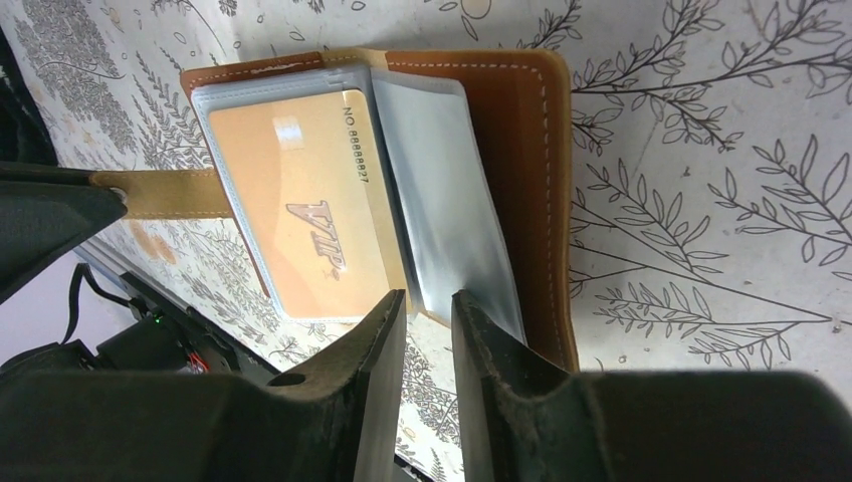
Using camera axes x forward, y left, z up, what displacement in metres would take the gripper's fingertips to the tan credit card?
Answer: (-0.010, 0.042, 0.051)
